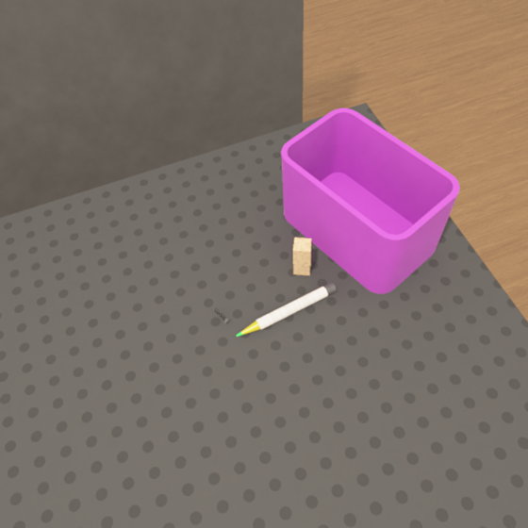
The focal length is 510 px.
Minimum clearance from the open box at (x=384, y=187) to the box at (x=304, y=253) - 0.024 m
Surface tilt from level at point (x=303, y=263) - 90°
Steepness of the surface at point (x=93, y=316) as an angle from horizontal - 0°
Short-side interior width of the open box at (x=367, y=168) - 0.103 m
